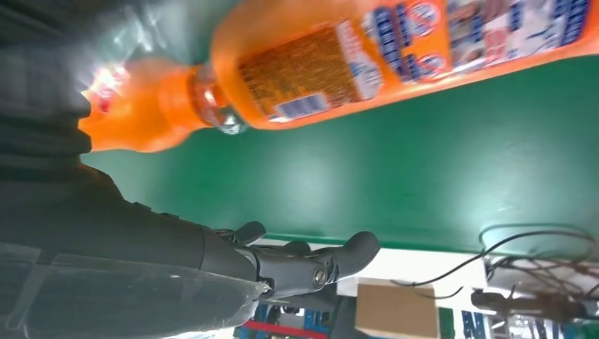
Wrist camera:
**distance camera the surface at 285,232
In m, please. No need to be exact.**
~0.64 m.

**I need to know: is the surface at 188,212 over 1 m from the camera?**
No.

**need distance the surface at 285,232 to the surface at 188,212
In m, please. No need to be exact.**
~0.20 m.

